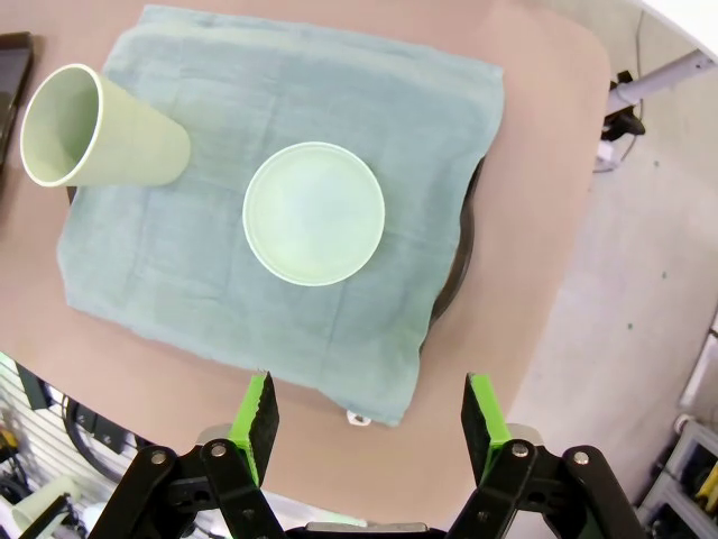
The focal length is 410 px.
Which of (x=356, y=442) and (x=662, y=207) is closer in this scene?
(x=356, y=442)

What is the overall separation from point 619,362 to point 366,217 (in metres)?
1.400

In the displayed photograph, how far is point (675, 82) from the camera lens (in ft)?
1.780

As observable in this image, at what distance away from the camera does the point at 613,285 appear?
4.162 ft

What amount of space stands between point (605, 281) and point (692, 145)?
71.0cm

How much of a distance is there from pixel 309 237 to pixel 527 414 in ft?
4.235

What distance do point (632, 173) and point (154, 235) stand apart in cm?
148.4

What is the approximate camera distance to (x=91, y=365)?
0.408 metres

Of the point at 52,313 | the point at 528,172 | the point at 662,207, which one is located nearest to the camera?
the point at 528,172

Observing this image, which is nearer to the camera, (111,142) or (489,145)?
(111,142)

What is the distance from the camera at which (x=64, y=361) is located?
1.346 feet

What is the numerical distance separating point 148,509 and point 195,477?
16 millimetres

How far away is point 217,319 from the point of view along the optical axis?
0.373 meters

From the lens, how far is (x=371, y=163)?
1.172ft

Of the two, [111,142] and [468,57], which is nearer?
[111,142]

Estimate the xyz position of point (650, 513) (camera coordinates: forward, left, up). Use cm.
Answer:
(120.5, -120.7, -99.3)

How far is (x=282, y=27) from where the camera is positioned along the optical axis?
34.8 cm

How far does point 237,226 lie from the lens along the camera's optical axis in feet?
1.212

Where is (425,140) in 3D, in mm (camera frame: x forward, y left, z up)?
(347, -55, 123)

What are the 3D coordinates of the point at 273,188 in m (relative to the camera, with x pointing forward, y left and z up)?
(0.341, 0.079, 0.078)

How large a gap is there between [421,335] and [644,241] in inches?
52.44

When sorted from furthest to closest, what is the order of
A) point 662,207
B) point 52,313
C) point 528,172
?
point 662,207, point 52,313, point 528,172

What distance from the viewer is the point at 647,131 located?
1187 millimetres
